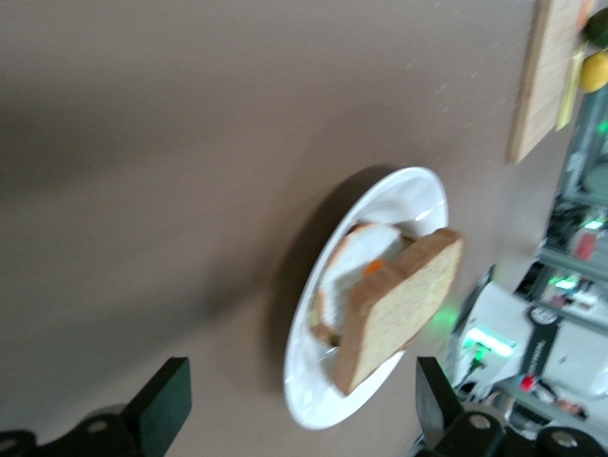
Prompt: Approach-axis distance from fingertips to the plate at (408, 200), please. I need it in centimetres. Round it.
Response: 18 cm.

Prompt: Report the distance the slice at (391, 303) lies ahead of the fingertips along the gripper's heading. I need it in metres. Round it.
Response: 0.11 m along the approach axis.

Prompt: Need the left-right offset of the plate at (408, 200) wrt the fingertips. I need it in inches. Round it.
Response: For the plate at (408, 200): 3 in right.

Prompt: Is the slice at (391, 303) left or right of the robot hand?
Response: Right, as far as I can tell.

